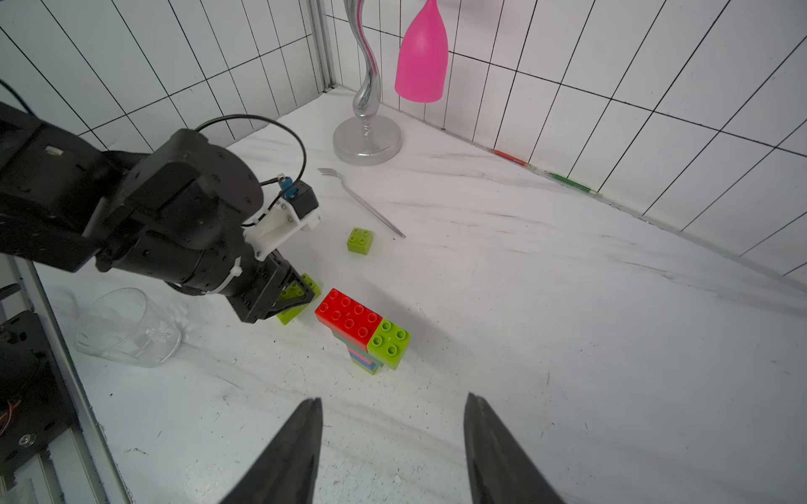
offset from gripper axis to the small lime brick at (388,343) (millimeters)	6 left, 103 down
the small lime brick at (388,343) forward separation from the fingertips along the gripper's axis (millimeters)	139
